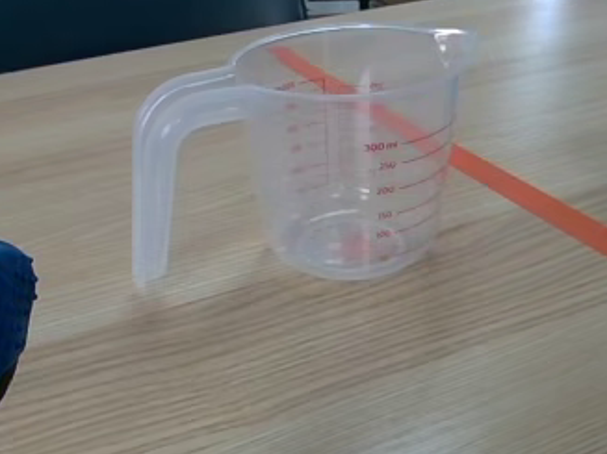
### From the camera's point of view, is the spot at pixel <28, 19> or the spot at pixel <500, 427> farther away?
spot at pixel <28, 19>

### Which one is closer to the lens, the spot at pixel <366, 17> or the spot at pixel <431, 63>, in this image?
spot at pixel <431, 63>

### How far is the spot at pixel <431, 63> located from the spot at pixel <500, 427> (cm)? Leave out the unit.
15.3

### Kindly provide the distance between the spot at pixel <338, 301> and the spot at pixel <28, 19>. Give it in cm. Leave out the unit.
54.3

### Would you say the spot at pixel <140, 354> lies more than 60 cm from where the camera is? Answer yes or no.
no

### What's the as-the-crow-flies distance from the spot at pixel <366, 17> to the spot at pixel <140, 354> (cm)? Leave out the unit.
51.7

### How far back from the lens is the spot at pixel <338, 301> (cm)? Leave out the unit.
30.1

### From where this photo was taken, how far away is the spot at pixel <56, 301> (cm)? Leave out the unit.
30.6

